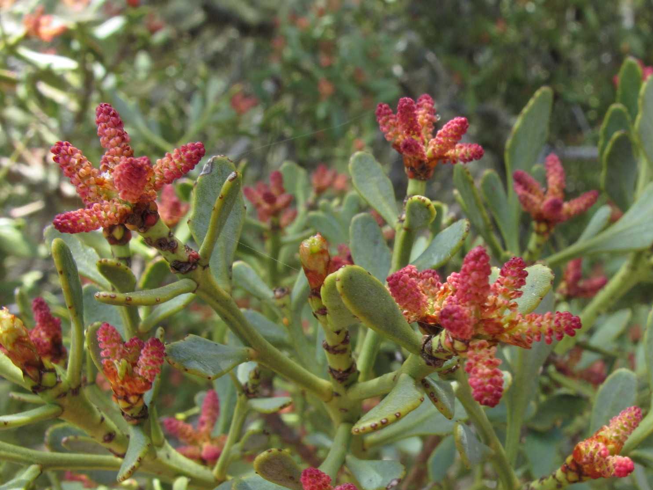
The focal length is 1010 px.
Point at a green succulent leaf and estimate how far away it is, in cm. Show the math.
Position in the image: (223, 213)
Edge pixels: (216, 155), (223, 288)
Span in the image = sqrt((223 - 216)**2 + (288 - 155)**2) = 133 px
Actual span ~ 1.8 cm
Depth = focal length * actual span / span in the image = 1010 * 1.8 / 133 = 13.7 cm
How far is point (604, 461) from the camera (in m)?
0.14
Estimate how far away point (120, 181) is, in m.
0.12
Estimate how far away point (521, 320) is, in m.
0.12
